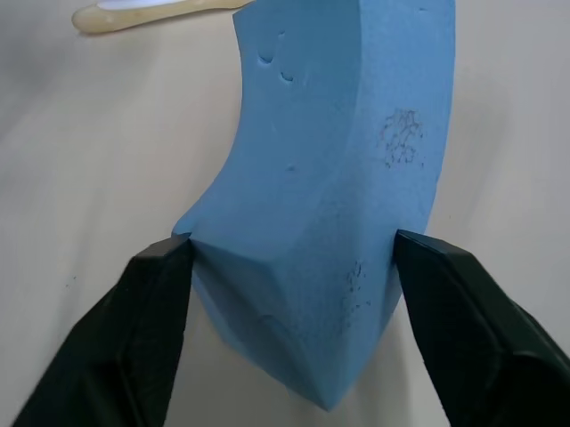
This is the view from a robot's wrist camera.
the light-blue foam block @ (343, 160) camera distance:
79 millimetres
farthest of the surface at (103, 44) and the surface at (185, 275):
the surface at (103, 44)
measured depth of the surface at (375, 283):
91 millimetres
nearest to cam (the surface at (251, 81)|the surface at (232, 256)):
the surface at (232, 256)
